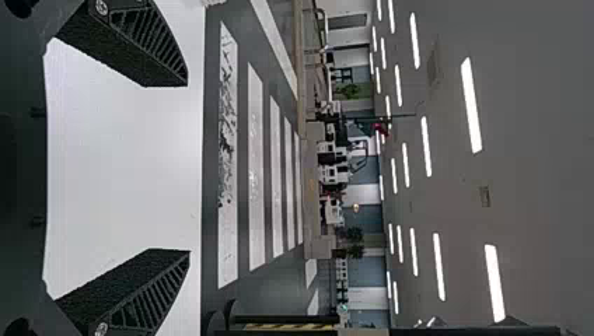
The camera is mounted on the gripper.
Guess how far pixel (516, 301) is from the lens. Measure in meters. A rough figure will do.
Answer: 3.14 meters, roughly.
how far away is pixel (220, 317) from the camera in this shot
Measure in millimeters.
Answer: The depth is 2199 millimeters.
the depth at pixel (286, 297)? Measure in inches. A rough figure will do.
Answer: Its depth is about 177 inches.
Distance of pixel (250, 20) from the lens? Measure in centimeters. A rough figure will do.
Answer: The camera is 352 centimeters from pixel (250, 20).
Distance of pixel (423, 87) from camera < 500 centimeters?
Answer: No
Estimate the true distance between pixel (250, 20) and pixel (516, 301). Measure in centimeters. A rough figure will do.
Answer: Estimated: 423 centimeters.
